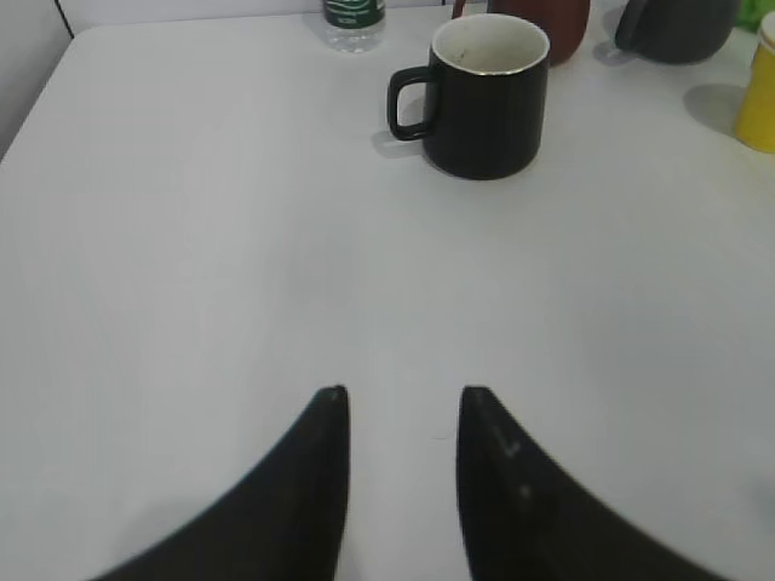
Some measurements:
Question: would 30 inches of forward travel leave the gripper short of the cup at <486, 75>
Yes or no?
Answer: no

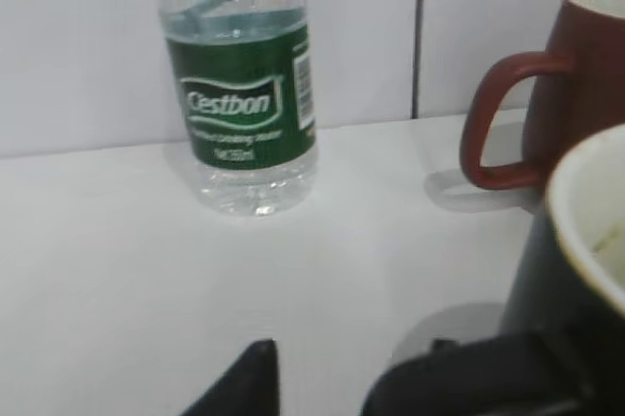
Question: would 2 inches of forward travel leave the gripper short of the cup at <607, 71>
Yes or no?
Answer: yes

